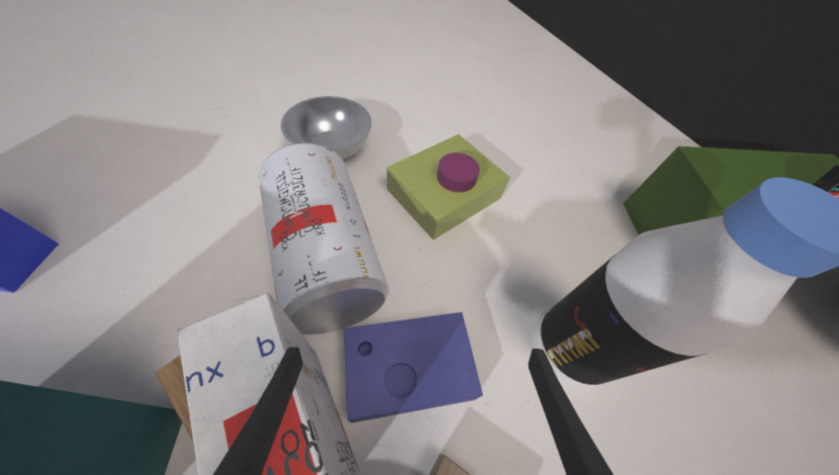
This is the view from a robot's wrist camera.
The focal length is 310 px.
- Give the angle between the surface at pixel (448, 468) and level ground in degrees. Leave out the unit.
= 0
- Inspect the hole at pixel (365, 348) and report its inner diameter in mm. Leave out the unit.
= 9
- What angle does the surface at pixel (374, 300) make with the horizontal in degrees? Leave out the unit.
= 90
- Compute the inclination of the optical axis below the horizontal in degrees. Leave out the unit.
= 56
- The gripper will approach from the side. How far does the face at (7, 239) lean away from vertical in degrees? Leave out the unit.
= 0
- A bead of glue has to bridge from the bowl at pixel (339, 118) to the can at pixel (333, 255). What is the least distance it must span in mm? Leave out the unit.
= 24
